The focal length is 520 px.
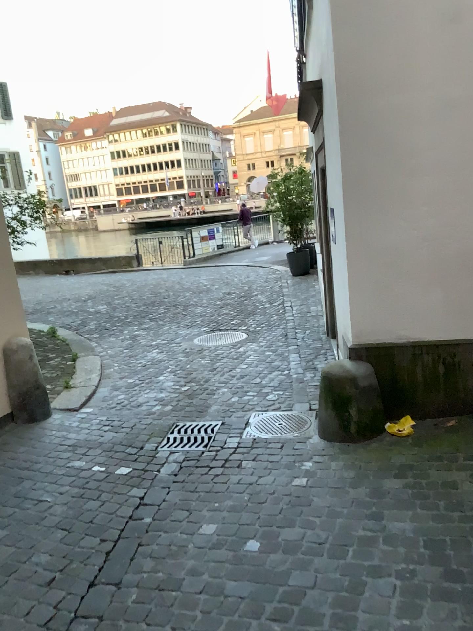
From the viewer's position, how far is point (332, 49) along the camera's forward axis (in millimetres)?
3250

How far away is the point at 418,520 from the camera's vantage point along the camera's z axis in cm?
242

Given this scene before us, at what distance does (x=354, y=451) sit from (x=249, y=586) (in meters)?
1.35

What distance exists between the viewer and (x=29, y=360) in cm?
436

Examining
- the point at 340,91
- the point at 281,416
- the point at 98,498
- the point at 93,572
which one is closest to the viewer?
the point at 93,572

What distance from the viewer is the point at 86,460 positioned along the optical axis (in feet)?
11.7

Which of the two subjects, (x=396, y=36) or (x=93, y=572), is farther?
(x=396, y=36)

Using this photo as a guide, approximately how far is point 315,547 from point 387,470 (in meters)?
0.79

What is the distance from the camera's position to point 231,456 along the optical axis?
11.5 feet

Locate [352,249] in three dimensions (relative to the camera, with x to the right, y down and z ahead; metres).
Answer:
(0.77, -0.39, 3.46)

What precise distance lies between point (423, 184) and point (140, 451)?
8.55 ft

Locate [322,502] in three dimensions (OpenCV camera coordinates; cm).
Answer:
(45, 100, 270)

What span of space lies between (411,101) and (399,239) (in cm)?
84

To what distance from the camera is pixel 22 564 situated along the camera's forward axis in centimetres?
246

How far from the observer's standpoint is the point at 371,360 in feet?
11.9

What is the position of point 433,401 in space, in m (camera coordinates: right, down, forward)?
(1.34, 0.63, 3.56)

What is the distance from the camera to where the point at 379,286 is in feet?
11.5

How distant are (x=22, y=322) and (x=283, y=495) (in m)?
2.73

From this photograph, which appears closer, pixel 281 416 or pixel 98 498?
pixel 98 498

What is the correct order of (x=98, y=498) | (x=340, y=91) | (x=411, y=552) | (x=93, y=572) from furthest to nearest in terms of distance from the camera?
(x=340, y=91), (x=98, y=498), (x=93, y=572), (x=411, y=552)

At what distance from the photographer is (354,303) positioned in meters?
3.54

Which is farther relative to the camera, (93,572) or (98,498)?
(98,498)

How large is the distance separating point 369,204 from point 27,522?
9.04 ft
